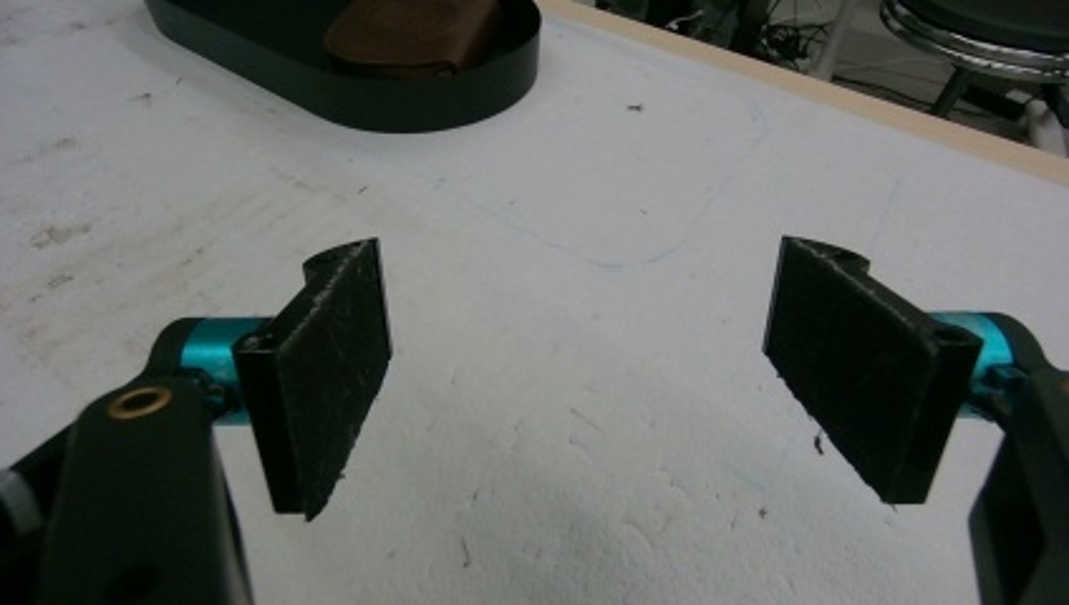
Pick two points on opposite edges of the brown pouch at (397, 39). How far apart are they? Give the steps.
Actual span ≈ 9.5 cm
Edge pixels: (323, 39), (490, 39)
Span in the image = 490 - 323 = 167 px
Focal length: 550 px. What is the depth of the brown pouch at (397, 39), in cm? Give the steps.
Depth = focal length * actual span / span in the image = 550 * 9.5 / 167 = 31.3 cm
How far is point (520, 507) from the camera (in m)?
0.163
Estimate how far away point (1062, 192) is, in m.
0.277
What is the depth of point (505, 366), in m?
0.196
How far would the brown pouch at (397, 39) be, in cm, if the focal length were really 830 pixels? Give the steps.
Depth = focal length * actual span / span in the image = 830 * 9.5 / 167 = 47.2 cm
